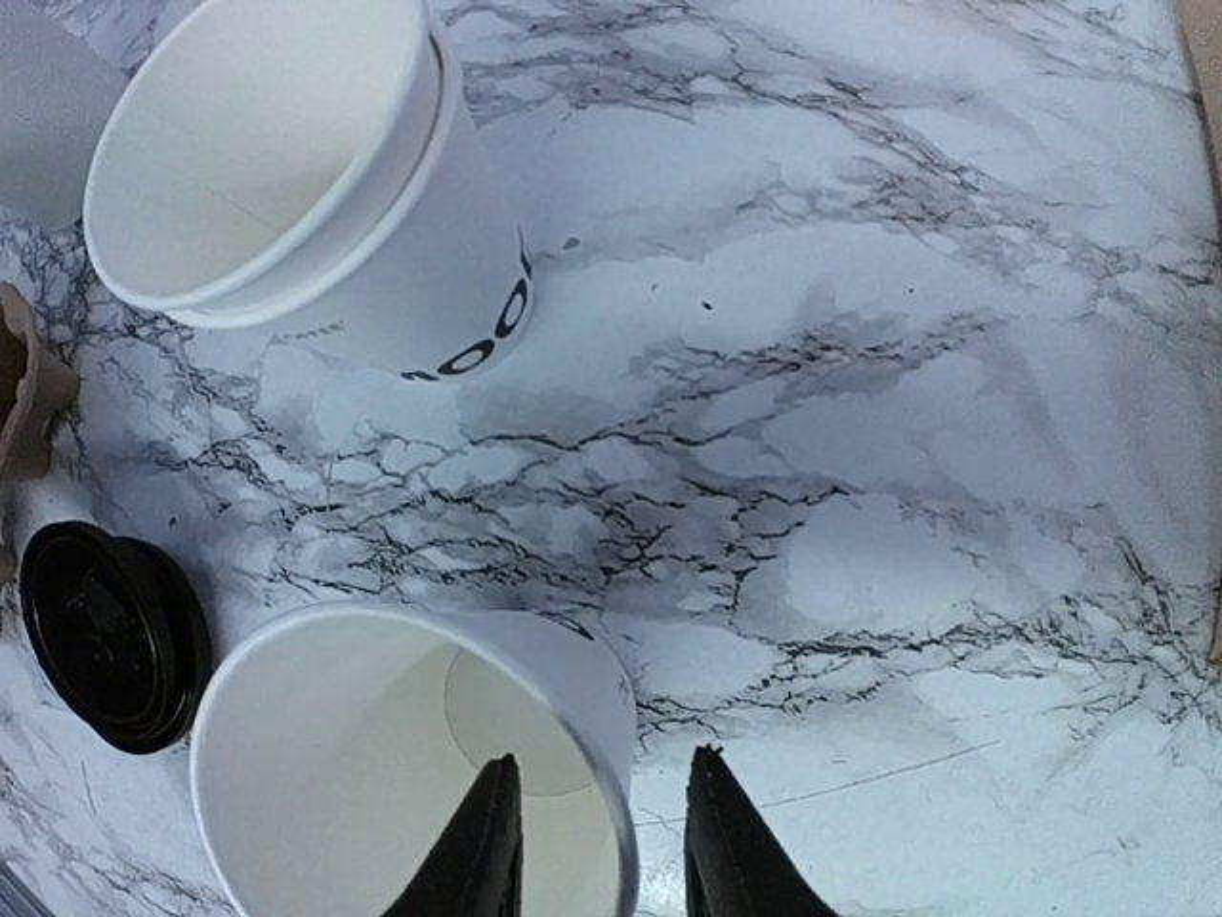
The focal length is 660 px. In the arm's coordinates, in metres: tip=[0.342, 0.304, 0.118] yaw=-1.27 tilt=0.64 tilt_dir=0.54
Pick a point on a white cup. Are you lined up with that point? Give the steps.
White cup: pixel (350, 725)
Going straight down, the gripper lands at: (659, 672)
Offset right in the picture: about -0.068 m
Offset up in the picture: about -0.005 m
Picture right, in the arm's axes = (cos(yaw), sin(yaw)) = (cos(-1.27), sin(-1.27)) = (0.296, -0.955)
Picture up, in the arm's axes = (-sin(yaw), cos(yaw)) = (0.955, 0.296)
Move = offset right * picture right + offset up * picture up = -0.068 * (0.296, -0.955) + (-0.005) * (0.955, 0.296) = (-0.025, 0.063) m
New position = tip + move = (0.342, 0.304) + (-0.025, 0.063) = (0.317, 0.367) m
Distance to move = sqrt((-0.025)^2 + 0.063^2) = 0.068 m
Lined up (within 0.02 m)? 0.068 >= 0.02, so no
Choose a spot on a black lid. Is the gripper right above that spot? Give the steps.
Black lid: pixel (117, 625)
Going straight down, the gripper lands at: (659, 672)
Offset right in the picture: about -0.213 m
Offset up in the picture: about 0.003 m
Picture right, in the arm's axes = (cos(yaw), sin(yaw)) = (cos(-1.27), sin(-1.27)) = (0.296, -0.955)
Picture up, in the arm's axes = (-sin(yaw), cos(yaw)) = (0.955, 0.296)
Move = offset right * picture right + offset up * picture up = -0.213 * (0.296, -0.955) + 0.003 * (0.955, 0.296) = (-0.060, 0.204) m
New position = tip + move = (0.342, 0.304) + (-0.060, 0.204) = (0.282, 0.508) m
Distance to move = sqrt((-0.060)^2 + 0.204^2) = 0.213 m
Lined up (within 0.02 m)? 0.213 >= 0.02, so no
